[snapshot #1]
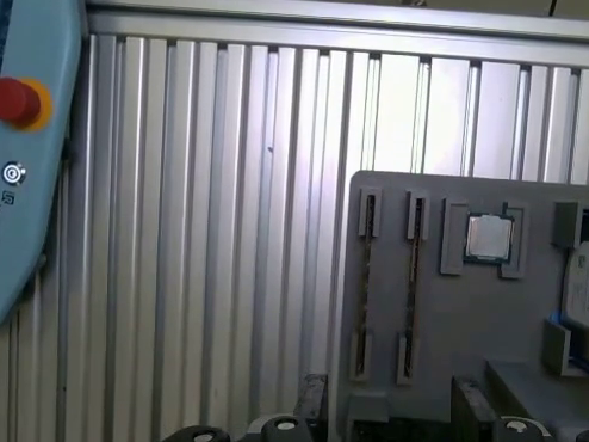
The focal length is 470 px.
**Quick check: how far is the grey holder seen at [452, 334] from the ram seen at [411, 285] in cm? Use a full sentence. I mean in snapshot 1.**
A string stretched from the grey holder seen at [452, 334] to the ram seen at [411, 285] would measure 5.2 centimeters.

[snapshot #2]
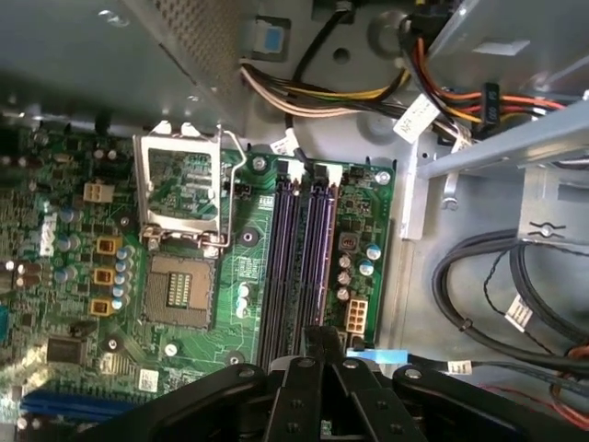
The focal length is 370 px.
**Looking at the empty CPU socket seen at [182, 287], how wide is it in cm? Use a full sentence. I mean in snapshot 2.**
The width of the empty CPU socket seen at [182, 287] is 4.0 centimeters.

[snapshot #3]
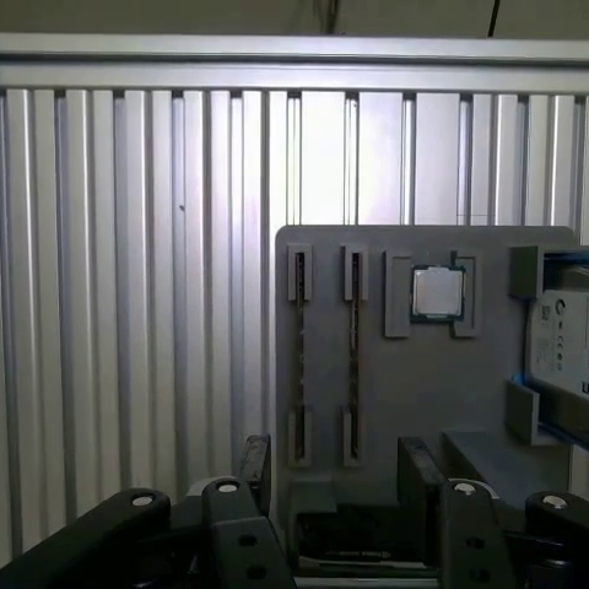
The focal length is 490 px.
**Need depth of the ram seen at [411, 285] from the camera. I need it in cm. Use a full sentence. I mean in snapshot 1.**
From where the picture was taken, the ram seen at [411, 285] is about 36.7 centimeters away.

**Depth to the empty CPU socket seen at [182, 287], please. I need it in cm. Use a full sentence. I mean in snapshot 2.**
From the lens, the empty CPU socket seen at [182, 287] is about 21.7 centimeters away.

